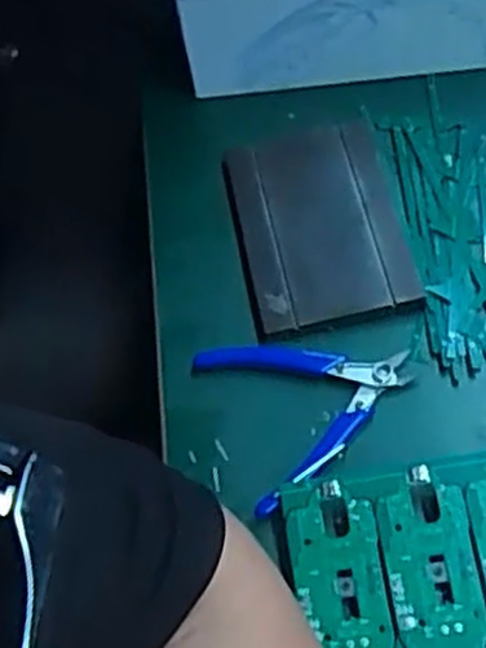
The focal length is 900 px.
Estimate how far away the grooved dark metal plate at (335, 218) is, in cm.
57.1
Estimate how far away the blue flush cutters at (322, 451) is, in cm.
51.2
